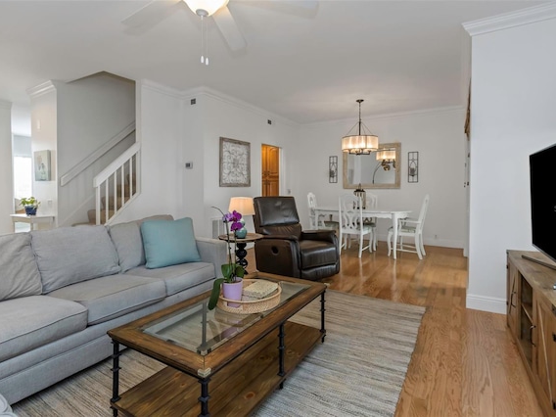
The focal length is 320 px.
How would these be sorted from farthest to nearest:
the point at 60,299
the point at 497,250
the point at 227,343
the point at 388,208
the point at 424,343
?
the point at 388,208 > the point at 497,250 > the point at 424,343 > the point at 60,299 > the point at 227,343

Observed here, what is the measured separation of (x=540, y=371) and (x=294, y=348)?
4.23 ft

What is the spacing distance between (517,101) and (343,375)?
2638mm

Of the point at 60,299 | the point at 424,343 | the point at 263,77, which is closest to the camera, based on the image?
the point at 60,299

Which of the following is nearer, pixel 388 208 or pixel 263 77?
pixel 263 77

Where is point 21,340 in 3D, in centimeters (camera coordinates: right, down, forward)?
(-123, 63, 152)

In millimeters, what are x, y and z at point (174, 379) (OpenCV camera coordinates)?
(-523, 866, 1610)

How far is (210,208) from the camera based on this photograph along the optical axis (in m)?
4.93

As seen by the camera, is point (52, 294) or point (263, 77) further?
point (263, 77)

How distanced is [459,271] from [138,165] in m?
4.58

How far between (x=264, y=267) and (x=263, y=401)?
2.07m

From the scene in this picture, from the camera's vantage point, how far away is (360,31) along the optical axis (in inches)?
119

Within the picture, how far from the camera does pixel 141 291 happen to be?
7.06 ft

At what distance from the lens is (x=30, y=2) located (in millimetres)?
2562

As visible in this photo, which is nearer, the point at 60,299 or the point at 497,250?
the point at 60,299

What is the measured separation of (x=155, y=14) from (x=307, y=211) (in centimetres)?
559

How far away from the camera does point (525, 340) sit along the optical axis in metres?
2.11

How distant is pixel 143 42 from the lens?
3.26m

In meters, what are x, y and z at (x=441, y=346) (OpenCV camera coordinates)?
(1.16, 0.97, 2.26)

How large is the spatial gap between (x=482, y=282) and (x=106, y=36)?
4258mm

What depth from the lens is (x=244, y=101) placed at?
17.9ft

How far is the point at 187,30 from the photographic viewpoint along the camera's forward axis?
303 cm

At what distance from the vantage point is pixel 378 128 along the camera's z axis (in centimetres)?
650
